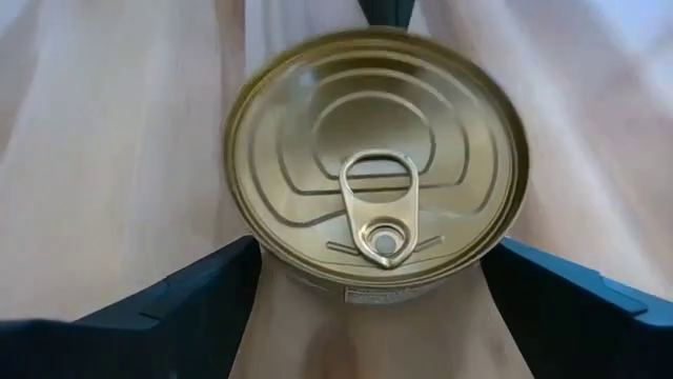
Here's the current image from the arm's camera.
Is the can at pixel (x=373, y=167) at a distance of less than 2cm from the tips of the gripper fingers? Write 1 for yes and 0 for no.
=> 0
